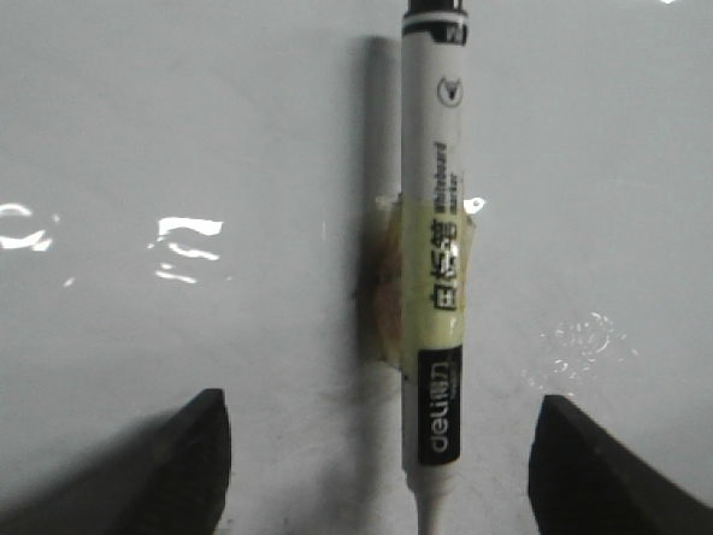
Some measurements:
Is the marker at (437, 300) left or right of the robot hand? right
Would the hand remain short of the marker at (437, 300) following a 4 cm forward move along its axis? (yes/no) no
